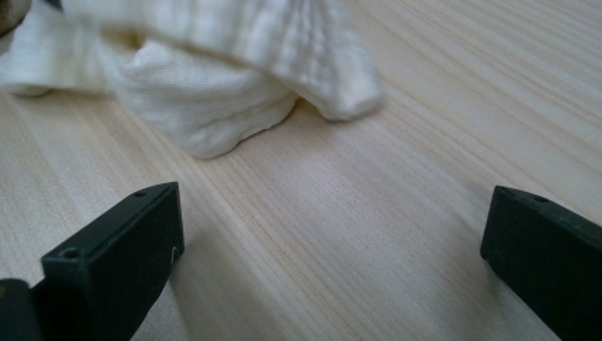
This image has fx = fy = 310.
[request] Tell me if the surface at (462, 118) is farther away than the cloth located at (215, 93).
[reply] Yep
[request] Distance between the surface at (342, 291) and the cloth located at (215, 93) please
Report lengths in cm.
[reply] Approx. 7.1 cm
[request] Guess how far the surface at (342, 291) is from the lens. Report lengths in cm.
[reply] Approx. 9.1 cm
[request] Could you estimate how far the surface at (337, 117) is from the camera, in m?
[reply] Approx. 0.118 m
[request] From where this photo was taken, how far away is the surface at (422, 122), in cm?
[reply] Approx. 11.8 cm
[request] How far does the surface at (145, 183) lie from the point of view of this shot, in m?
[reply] Approx. 0.107 m
